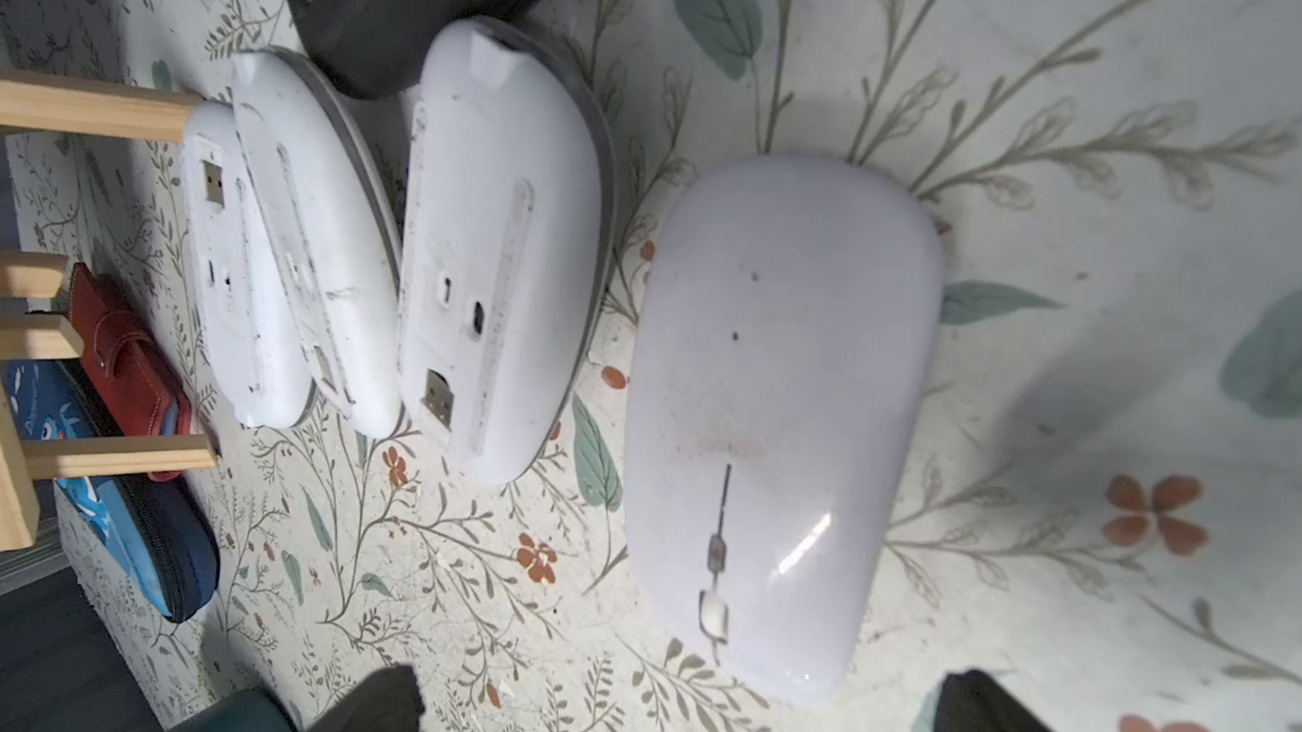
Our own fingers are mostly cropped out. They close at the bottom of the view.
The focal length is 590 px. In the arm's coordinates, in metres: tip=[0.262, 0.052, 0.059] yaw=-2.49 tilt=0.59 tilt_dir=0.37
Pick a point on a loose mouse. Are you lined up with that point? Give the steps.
Loose mouse: at (776, 414)
Spot straight below the gripper: (764, 598)
Error right in the picture: about 0.001 m
Error up in the picture: about 0.037 m
Picture right, in the arm's axes = (cos(yaw), sin(yaw)) = (cos(-2.49), sin(-2.49)) = (-0.795, -0.606)
Picture up, in the arm's axes = (-sin(yaw), cos(yaw)) = (0.606, -0.795)
Move = error right * picture right + error up * picture up = 0.001 * (-0.795, -0.606) + 0.037 * (0.606, -0.795) = (0.022, -0.030) m
New position = tip + move = (0.262, 0.052) + (0.022, -0.030) = (0.284, 0.022) m
Length of the move = sqrt(0.022^2 + (-0.030)^2) = 0.037 m
Lined up (within 0.02 m)? 0.037 >= 0.02, so no
